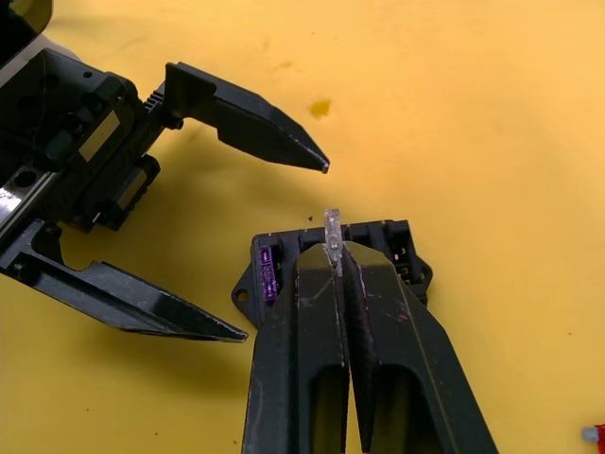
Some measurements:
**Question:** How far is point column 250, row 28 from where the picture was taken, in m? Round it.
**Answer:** 0.23 metres

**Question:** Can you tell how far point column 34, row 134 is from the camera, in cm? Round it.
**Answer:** 12 centimetres

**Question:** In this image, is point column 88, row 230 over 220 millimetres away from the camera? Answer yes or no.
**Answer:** no

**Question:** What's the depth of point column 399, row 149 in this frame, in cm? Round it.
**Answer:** 19 centimetres

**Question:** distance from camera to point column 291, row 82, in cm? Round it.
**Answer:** 21 centimetres

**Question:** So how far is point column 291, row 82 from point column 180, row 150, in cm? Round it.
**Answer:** 7 centimetres

